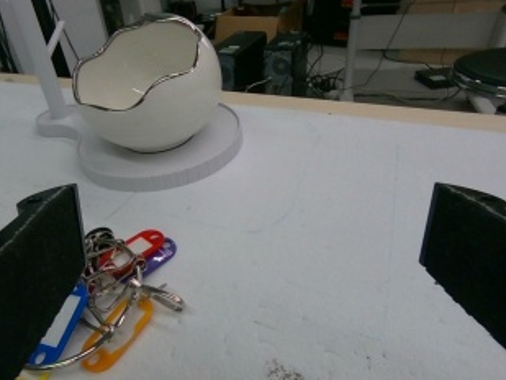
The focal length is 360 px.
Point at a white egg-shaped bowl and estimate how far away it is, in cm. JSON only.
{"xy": [128, 87], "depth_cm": 36.7}
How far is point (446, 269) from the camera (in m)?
0.09
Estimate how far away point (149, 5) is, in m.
2.84
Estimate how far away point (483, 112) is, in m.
1.49
